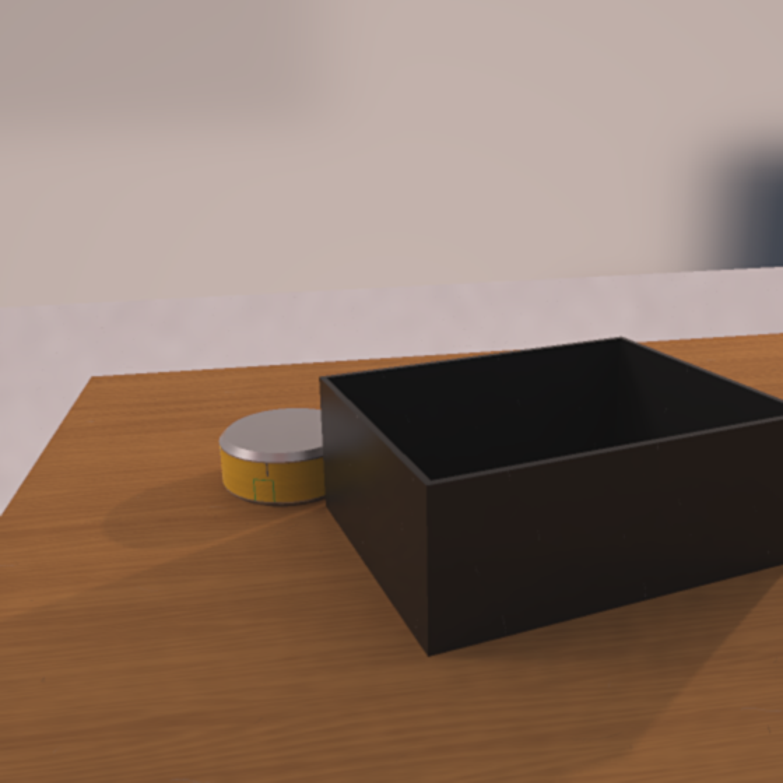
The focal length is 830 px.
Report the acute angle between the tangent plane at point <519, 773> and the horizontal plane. Approximately 0°
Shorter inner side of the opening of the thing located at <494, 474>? Approximately 15 cm
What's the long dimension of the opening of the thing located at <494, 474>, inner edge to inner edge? Approximately 20 cm
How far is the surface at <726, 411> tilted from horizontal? Approximately 90°
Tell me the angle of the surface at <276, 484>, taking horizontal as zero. Approximately 90°
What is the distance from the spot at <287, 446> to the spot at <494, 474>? Approximately 19 cm
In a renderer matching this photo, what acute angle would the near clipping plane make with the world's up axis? Approximately 19°
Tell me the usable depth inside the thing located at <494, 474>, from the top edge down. Approximately 8 cm
